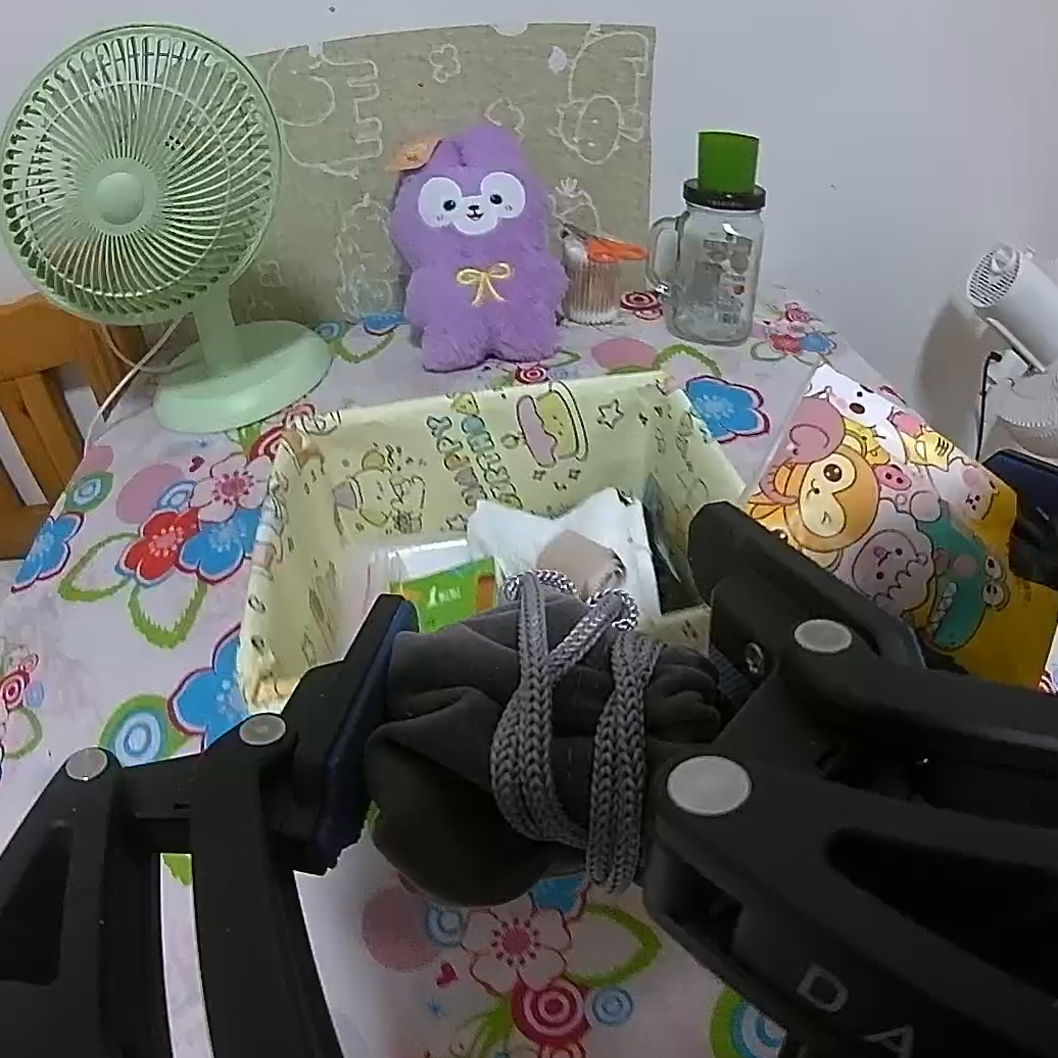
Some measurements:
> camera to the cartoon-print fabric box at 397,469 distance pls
~12.3 inches
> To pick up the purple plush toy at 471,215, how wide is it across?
~4.9 inches
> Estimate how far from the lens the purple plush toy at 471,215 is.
~19.6 inches
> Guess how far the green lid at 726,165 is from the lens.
~18.6 inches
